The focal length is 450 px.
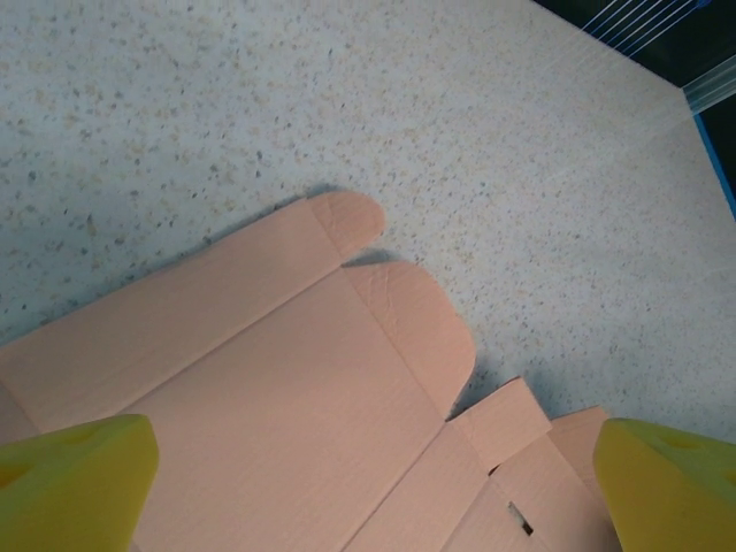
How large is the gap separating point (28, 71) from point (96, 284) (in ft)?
0.319

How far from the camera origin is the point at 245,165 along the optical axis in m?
0.229

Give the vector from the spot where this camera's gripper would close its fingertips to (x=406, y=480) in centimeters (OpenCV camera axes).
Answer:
(1.8, 6.6, 12.5)

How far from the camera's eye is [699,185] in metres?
0.576

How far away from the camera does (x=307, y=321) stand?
21.9cm

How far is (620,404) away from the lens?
0.332 meters

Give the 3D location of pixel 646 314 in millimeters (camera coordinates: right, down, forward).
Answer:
(249, 35, 396)

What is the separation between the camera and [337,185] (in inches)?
10.11

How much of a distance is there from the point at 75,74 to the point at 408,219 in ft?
0.601

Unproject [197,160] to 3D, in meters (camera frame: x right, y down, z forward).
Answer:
(-0.082, -0.055, 0.215)

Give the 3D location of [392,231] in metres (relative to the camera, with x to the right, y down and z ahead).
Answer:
(0.015, -0.026, 0.265)

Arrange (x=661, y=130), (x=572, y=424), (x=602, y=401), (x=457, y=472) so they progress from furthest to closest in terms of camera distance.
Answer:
(x=661, y=130) > (x=602, y=401) > (x=572, y=424) > (x=457, y=472)

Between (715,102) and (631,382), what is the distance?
1.889 ft

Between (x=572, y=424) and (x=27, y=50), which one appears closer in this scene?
(x=27, y=50)

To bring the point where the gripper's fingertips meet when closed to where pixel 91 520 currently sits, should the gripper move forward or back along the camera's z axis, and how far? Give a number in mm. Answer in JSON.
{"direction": "back", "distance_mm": 18}

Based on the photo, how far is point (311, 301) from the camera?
0.222 meters

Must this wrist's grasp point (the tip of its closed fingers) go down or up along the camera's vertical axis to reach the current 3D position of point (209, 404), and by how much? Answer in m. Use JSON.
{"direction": "down", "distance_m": 0.019}

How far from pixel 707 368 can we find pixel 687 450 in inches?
17.63

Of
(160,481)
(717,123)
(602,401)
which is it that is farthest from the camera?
(717,123)

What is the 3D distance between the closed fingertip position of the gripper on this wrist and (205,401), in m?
0.114

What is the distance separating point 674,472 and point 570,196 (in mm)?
361

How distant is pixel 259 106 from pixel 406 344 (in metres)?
0.152

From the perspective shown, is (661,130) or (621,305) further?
(661,130)

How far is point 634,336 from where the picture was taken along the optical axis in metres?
0.373

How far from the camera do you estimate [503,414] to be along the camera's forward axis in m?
0.246

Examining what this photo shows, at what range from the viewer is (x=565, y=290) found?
34.2cm

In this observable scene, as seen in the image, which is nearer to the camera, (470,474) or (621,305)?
(470,474)
